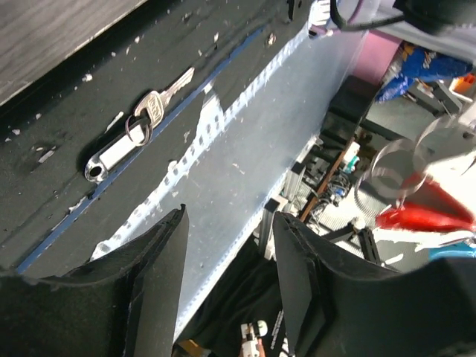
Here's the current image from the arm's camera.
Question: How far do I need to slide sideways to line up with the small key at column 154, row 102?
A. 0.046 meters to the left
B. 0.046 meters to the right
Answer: A

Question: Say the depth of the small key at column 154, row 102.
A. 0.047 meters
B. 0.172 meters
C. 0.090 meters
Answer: B

